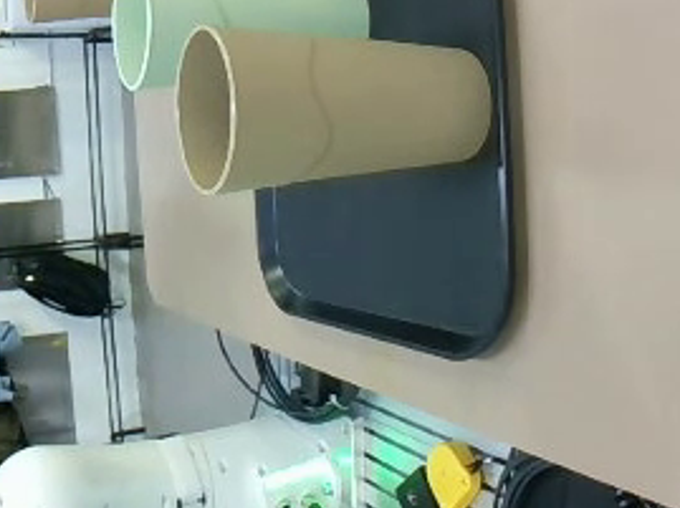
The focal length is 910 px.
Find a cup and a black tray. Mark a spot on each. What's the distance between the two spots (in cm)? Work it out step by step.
Cup: at (276, 104), depth ≈ 42.5 cm
Black tray: at (400, 256), depth ≈ 60.1 cm
Difference in the image plane ≈ 10.0 cm
Depth difference = 60.1 - 42.5 = 17.6 cm
Straight-line distance = √(difference in the image plane² + depth difference²) = √(10.0² + 17.6²) = 20.2 cm
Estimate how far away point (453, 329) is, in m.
0.553
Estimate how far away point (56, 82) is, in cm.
418.7
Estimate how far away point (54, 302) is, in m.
4.142
